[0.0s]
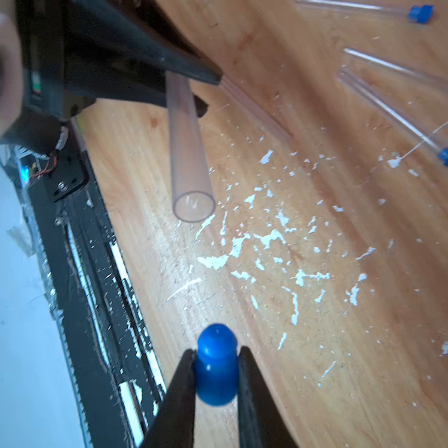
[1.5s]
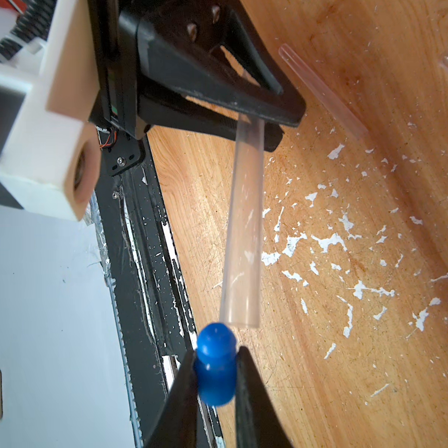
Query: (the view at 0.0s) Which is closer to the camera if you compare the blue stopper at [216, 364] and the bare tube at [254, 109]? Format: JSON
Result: {"value": "blue stopper"}
